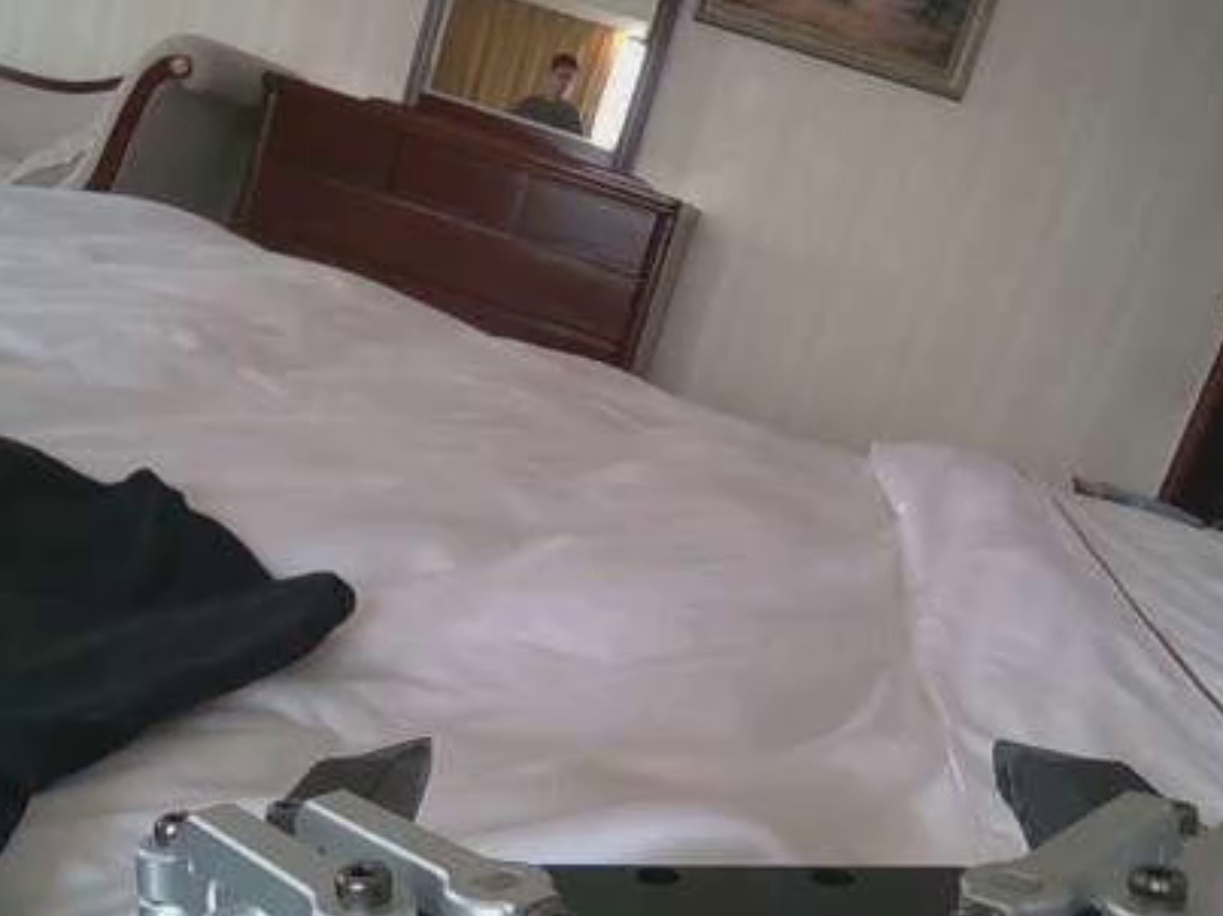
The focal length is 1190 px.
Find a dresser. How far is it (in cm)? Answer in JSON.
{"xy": [541, 247], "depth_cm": 312.7}
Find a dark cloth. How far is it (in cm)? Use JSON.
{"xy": [547, 110], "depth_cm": 350.2}
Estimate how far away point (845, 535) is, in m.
1.032
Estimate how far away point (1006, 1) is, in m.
3.321
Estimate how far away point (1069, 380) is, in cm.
350.3
